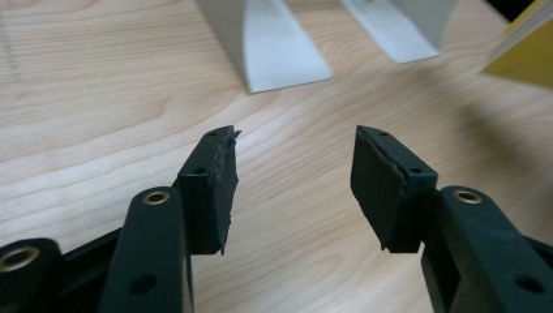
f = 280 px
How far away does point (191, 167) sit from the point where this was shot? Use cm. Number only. 8.0
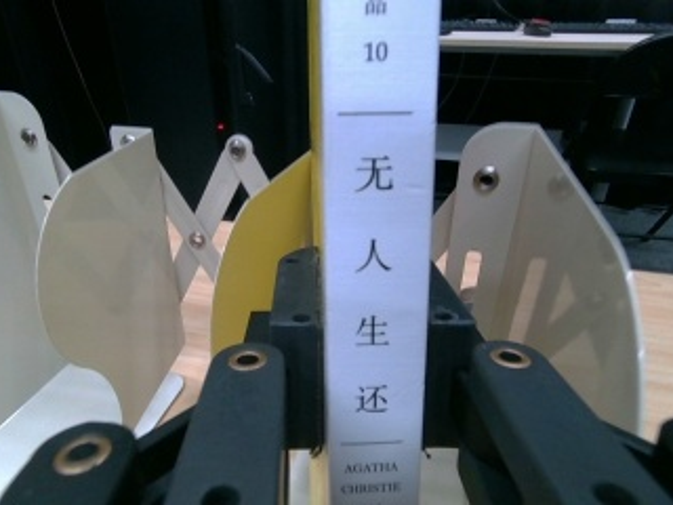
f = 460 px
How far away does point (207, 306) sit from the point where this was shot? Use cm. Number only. 34.5
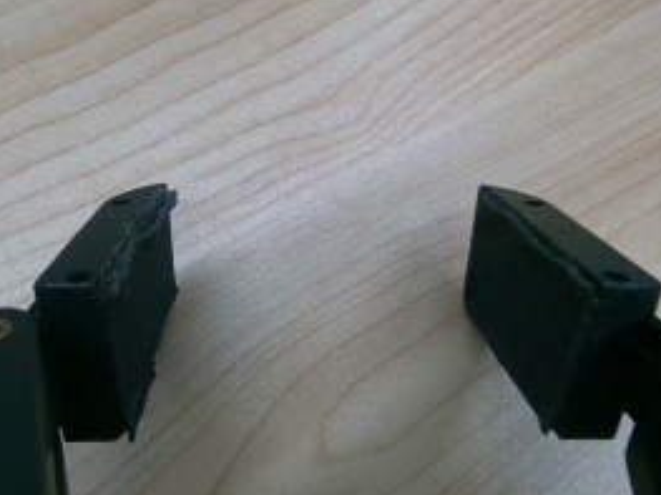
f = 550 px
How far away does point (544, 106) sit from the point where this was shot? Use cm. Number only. 13.2
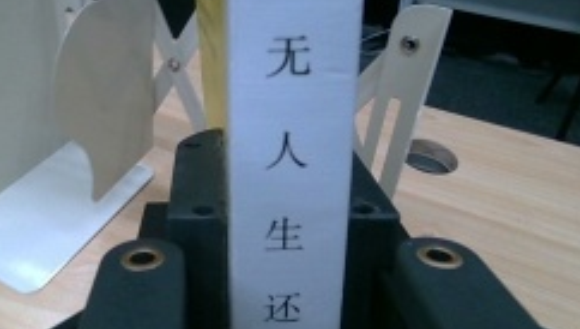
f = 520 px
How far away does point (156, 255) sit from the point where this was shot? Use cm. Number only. 7.2
